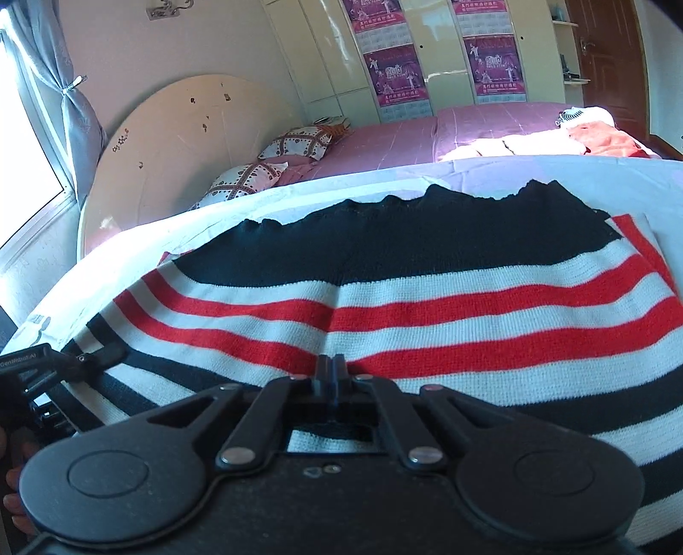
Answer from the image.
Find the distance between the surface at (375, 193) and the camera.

0.323 m

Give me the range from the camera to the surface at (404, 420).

0.072 m

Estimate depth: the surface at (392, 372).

0.139 m

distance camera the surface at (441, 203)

0.253 m

